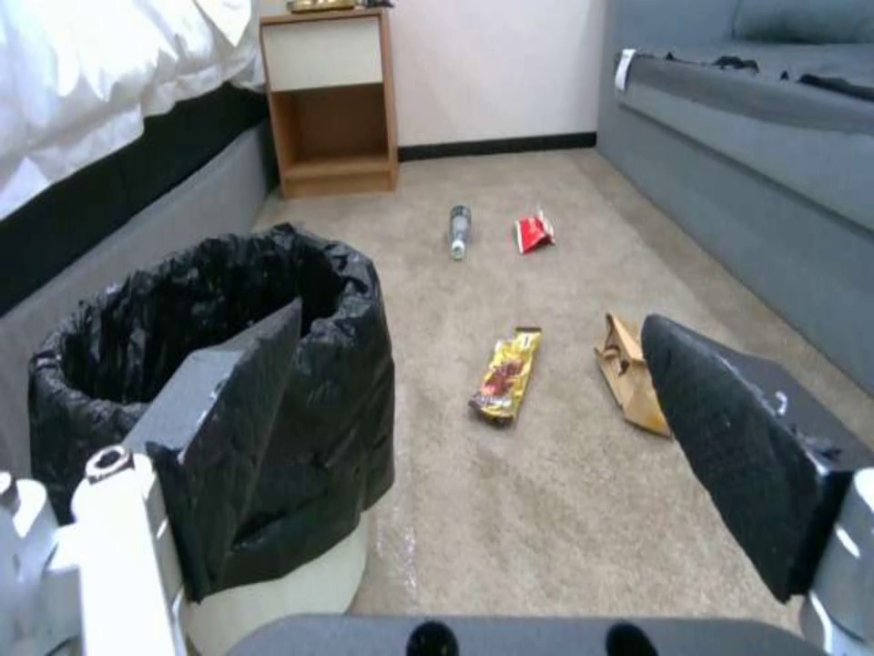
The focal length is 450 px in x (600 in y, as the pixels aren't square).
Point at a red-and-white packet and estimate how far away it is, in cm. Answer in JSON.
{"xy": [533, 230], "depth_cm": 116.4}
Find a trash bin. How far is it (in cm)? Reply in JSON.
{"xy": [110, 356], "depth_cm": 41.3}
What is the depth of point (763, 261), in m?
0.872
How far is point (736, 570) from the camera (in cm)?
48.6
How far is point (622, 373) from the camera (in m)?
0.697
